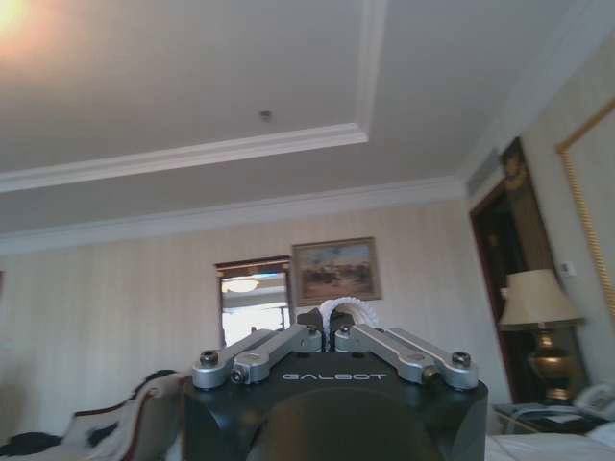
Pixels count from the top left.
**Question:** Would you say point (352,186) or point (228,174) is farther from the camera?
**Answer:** point (352,186)

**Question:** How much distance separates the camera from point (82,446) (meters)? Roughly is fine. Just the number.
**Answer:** 3.1

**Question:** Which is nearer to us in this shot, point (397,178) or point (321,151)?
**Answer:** point (321,151)

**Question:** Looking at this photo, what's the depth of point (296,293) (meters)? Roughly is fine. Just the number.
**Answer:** 3.6

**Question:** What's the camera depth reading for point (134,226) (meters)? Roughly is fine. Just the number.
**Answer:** 4.0

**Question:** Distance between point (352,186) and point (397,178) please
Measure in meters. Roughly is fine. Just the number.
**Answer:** 0.5

